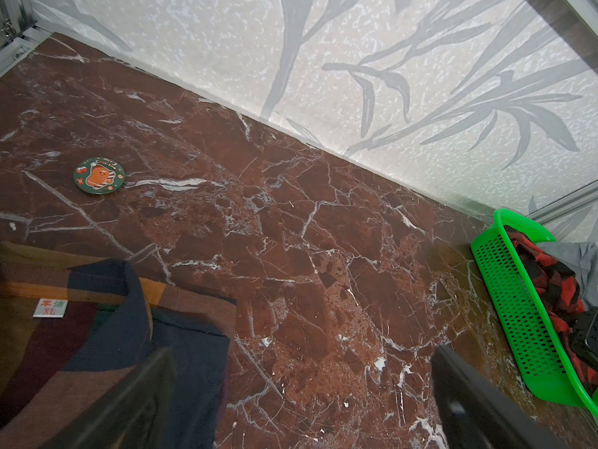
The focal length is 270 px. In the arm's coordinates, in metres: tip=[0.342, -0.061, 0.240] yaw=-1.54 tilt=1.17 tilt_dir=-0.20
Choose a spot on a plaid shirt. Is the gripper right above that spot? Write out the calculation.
Plaid shirt: at (19, 372)
Where the gripper would land: (199, 401)
Error right in the image ≈ -0.128 m
Error up in the image ≈ 0.015 m
Image right, in the arm's axes = (cos(yaw), sin(yaw)) = (cos(-1.54), sin(-1.54)) = (0.031, -1.000)
Image up, in the arm's axes = (-sin(yaw), cos(yaw)) = (1.000, 0.031)
Move = error right × image right + error up × image up = -0.128 × (0.031, -1.000) + 0.015 × (1.000, 0.031) = (0.011, 0.128) m
Goal = tip + move = (0.342, -0.061) + (0.011, 0.128) = (0.353, 0.067) m
Length of the move = √(0.011² + 0.128²) = 0.128 m
Lined up (within 0.02 m)? 0.128 ≥ 0.02, so no
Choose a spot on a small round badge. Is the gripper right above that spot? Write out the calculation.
Small round badge: at (97, 174)
Where the gripper would land: (199, 401)
Error right in the image ≈ -0.156 m
Error up in the image ≈ 0.210 m
Image right, in the arm's axes = (cos(yaw), sin(yaw)) = (cos(-1.54), sin(-1.54)) = (0.031, -1.000)
Image up, in the arm's axes = (-sin(yaw), cos(yaw)) = (1.000, 0.031)
Move = error right × image right + error up × image up = -0.156 × (0.031, -1.000) + 0.210 × (1.000, 0.031) = (0.205, 0.163) m
Goal = tip + move = (0.342, -0.061) + (0.205, 0.163) = (0.547, 0.102) m
Length of the move = √(0.205² + 0.163²) = 0.262 m
Lined up (within 0.02 m)? 0.262 ≥ 0.02, so no
